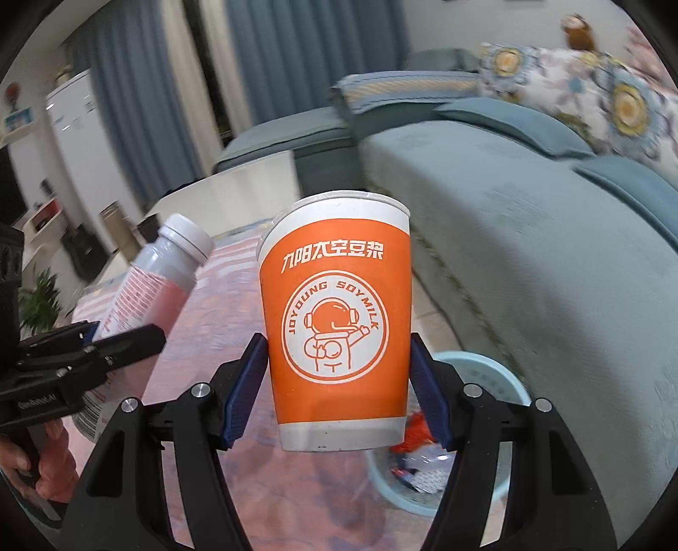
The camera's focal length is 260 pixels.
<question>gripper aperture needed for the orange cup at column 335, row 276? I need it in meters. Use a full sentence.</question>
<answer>The orange cup at column 335, row 276 is approximately 0.063 meters in width.</answer>
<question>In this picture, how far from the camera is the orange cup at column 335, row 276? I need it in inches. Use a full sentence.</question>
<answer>The distance between the lens and the orange cup at column 335, row 276 is 4.1 inches.</answer>
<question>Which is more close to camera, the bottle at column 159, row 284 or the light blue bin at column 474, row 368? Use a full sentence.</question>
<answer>For the bottle at column 159, row 284 versus the light blue bin at column 474, row 368, closer to the camera is the bottle.</answer>
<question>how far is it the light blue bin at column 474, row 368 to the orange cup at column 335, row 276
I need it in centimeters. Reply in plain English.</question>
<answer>Straight-line distance, the light blue bin at column 474, row 368 to the orange cup at column 335, row 276: 39.7 centimeters.</answer>
